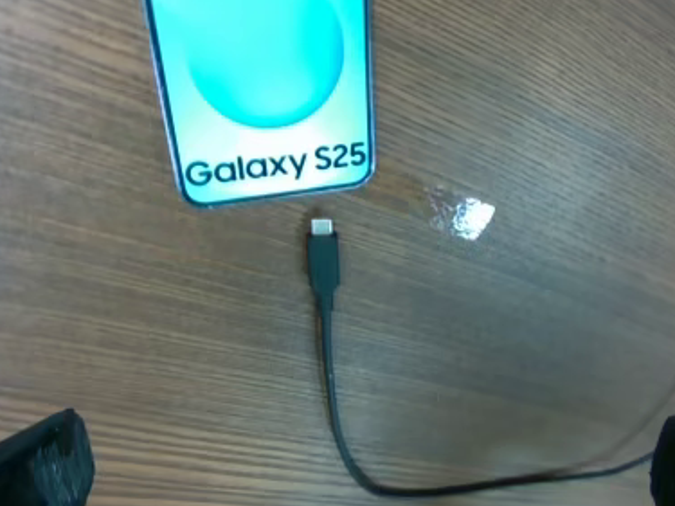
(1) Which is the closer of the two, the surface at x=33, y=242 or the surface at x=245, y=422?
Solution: the surface at x=33, y=242
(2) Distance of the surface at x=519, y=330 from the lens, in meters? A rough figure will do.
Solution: 0.28 m
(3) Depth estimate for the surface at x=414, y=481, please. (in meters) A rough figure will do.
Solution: 0.31 m
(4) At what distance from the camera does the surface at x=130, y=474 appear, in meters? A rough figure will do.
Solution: 0.26 m
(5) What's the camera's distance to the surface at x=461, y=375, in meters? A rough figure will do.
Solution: 0.29 m
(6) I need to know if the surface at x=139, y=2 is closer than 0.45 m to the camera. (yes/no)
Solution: yes
